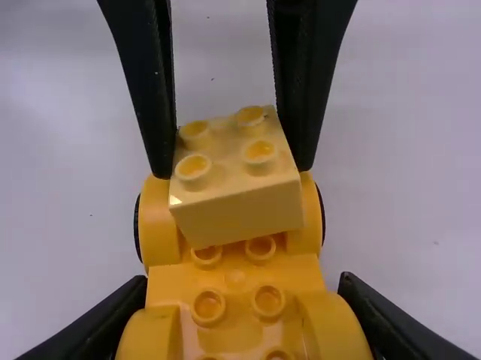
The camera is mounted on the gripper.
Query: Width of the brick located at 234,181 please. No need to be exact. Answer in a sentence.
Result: In reality, the brick located at 234,181 is 3 cm wide.
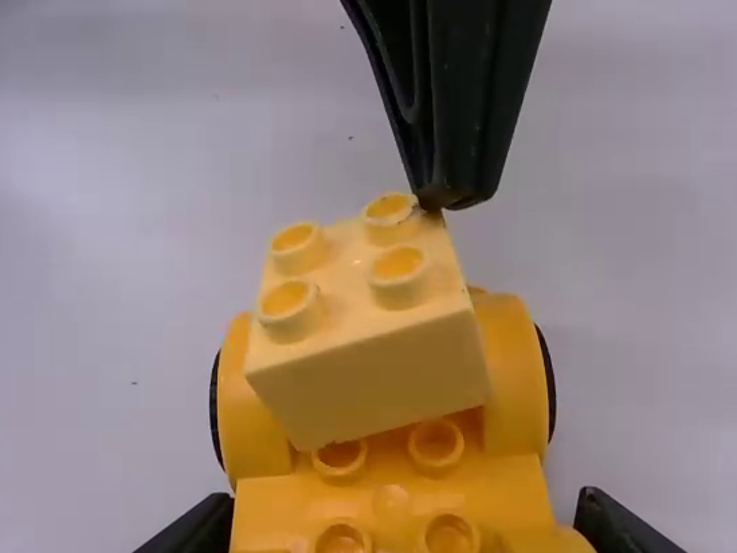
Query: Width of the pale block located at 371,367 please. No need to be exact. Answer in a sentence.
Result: In reality, the pale block located at 371,367 is 3 cm wide.
